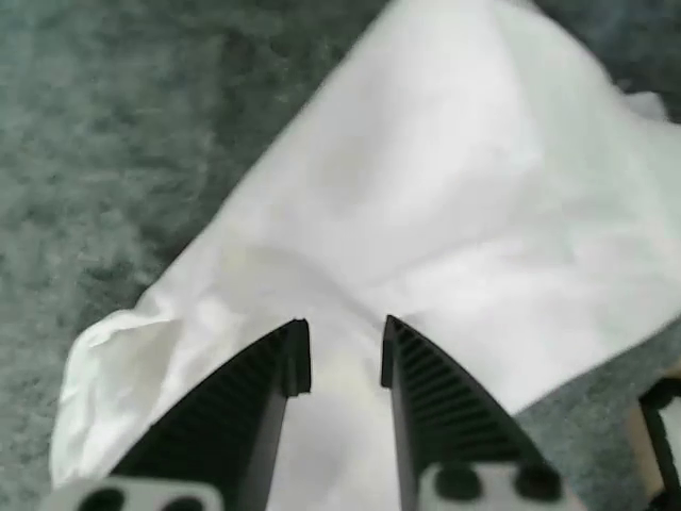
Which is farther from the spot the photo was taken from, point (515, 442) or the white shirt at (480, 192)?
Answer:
the white shirt at (480, 192)
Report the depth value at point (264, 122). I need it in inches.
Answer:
around 6.0 in
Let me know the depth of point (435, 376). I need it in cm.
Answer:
around 10.5 cm
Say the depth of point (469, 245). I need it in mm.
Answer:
around 159 mm
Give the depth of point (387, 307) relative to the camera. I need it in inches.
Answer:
around 6.4 in
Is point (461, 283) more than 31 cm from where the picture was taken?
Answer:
no
